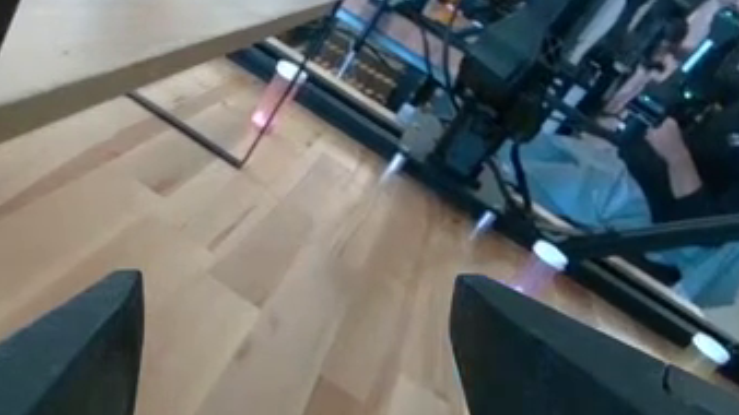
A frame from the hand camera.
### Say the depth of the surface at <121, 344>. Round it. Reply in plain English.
The camera is 0.09 metres from the surface at <121, 344>.

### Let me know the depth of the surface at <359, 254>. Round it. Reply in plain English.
Around 0.53 metres.

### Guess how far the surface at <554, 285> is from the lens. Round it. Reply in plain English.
I'd estimate 0.72 metres.

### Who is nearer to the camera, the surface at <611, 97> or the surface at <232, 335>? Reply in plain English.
Closer: the surface at <232, 335>

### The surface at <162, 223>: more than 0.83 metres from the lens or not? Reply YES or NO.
NO

